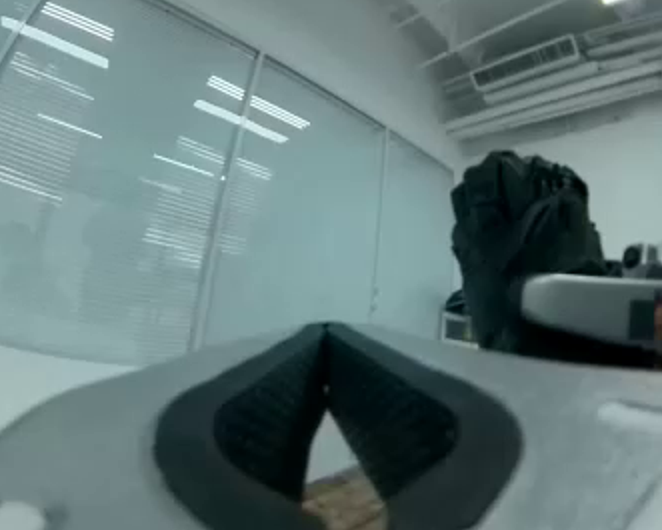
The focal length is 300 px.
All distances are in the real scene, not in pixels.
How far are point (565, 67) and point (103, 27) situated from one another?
4.064 m

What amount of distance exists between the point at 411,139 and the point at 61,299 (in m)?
3.175

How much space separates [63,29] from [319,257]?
2.198 meters

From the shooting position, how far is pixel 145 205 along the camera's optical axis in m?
1.427

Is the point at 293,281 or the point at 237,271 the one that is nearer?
the point at 237,271

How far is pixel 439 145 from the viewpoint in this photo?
10.990 ft

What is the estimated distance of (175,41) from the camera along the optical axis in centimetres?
134.8

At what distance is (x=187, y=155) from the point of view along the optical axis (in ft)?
5.033

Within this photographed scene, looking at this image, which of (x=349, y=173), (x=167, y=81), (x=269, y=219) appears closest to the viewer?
(x=167, y=81)

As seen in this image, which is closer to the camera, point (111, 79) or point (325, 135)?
point (111, 79)

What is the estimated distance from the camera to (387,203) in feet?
8.912

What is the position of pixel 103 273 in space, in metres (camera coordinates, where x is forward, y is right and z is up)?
(1.335, -1.149, -0.102)

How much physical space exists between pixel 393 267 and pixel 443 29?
2.695m

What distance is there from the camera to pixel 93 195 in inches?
48.95

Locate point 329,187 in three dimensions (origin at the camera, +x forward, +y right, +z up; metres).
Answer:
(2.251, -0.011, 0.590)

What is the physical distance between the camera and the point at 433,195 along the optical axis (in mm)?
3259

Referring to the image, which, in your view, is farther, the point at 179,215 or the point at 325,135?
the point at 325,135

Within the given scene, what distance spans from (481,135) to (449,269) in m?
1.766

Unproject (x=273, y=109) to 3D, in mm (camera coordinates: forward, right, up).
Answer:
(1861, -400, 1067)

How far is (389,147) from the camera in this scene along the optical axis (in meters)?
2.712

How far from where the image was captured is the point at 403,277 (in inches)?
115.66

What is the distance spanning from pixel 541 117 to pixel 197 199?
3683 mm

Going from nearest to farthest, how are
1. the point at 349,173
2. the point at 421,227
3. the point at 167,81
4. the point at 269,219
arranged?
1. the point at 167,81
2. the point at 269,219
3. the point at 349,173
4. the point at 421,227
